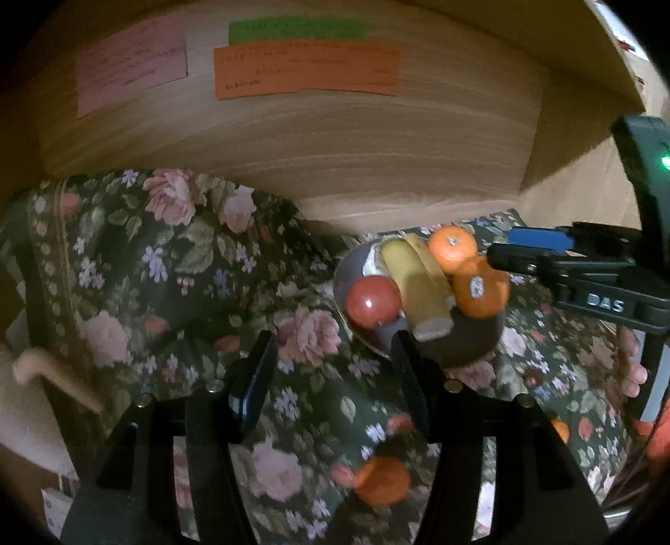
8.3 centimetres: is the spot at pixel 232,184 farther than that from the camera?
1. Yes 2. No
1. Yes
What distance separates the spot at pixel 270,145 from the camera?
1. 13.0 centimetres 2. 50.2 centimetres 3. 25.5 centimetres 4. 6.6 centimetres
3. 25.5 centimetres
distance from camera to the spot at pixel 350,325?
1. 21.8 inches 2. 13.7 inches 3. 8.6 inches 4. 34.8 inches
3. 8.6 inches
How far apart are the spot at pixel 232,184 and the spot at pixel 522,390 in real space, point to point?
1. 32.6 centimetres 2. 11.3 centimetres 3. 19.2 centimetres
1. 32.6 centimetres
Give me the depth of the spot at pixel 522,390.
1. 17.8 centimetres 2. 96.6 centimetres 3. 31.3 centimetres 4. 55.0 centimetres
1. 17.8 centimetres
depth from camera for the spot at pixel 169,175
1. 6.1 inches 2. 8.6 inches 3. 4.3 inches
1. 6.1 inches
